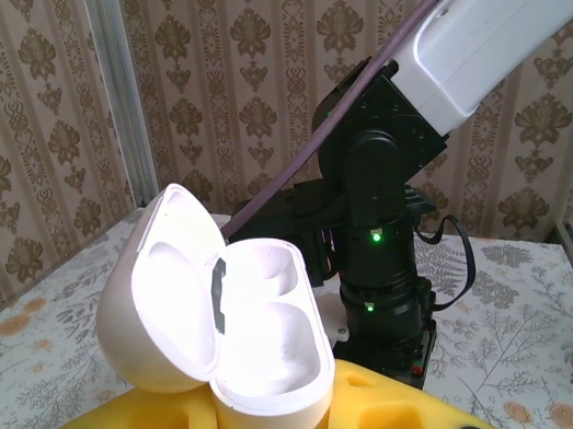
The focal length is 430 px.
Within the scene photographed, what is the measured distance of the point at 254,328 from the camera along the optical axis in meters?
0.080

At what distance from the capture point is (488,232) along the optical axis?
0.698 meters

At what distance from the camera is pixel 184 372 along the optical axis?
59 millimetres

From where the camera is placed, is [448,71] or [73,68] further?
[73,68]

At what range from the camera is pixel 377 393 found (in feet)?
0.237

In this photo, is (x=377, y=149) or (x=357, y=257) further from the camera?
(x=357, y=257)

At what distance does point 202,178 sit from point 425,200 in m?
0.595

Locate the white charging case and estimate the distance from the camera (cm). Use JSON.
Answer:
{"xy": [266, 347], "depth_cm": 7.7}

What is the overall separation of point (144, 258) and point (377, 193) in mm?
199

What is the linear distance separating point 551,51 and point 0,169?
75.2cm

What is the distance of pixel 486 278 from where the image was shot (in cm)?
54.9

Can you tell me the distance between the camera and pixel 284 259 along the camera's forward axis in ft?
0.335

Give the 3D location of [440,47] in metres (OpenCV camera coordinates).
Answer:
(0.082, -0.089, 0.234)

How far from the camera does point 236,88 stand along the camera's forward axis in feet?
2.353

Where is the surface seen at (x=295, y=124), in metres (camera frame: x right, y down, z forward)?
(0.014, -0.149, 0.714)

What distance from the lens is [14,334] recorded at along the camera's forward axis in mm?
499

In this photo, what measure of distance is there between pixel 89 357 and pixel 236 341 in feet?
1.500

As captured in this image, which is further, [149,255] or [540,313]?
[540,313]
